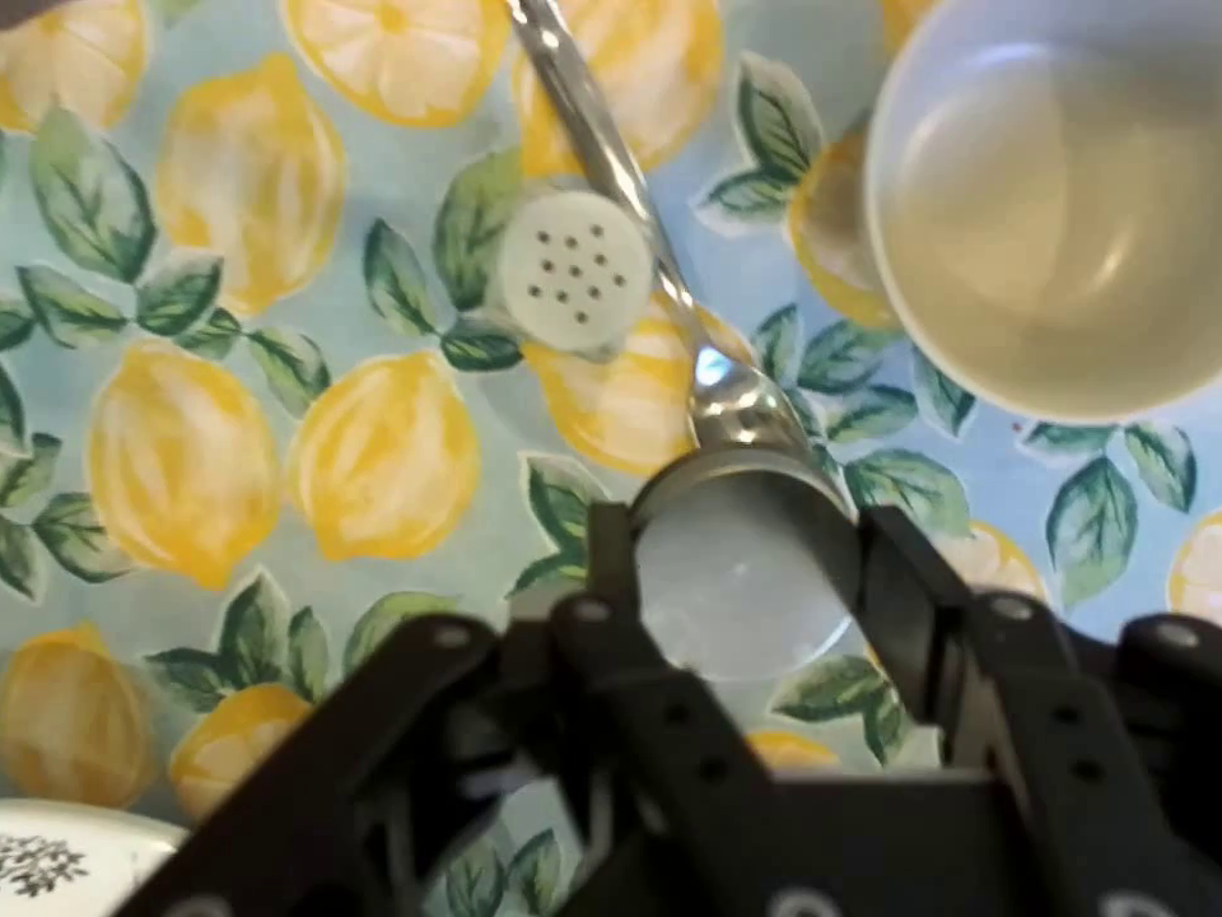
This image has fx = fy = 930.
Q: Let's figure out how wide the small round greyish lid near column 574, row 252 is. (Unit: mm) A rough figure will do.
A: 39 mm.
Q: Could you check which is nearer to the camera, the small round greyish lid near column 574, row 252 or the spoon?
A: The small round greyish lid.
